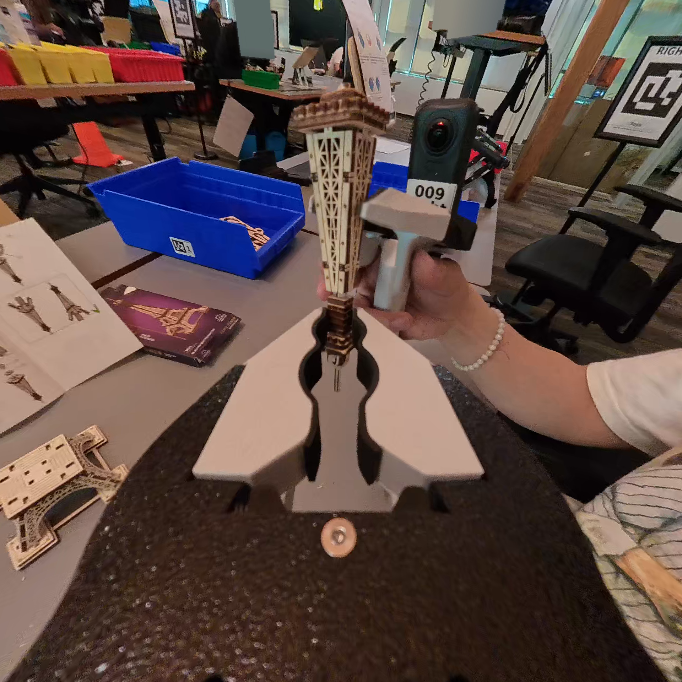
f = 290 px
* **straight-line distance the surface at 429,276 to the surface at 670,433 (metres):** 0.30
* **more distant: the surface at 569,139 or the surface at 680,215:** surface at 569,139
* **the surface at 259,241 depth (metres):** 0.57
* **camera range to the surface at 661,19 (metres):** 4.25
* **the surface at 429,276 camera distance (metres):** 0.18
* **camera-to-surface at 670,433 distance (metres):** 0.27
